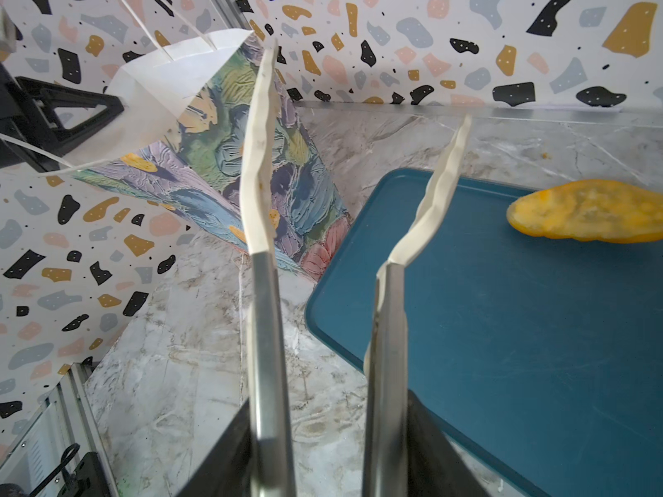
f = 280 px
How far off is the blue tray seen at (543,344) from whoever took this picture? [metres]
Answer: 0.26
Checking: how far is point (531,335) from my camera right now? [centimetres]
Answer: 27
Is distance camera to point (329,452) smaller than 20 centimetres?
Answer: No.
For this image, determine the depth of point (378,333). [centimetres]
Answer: 8
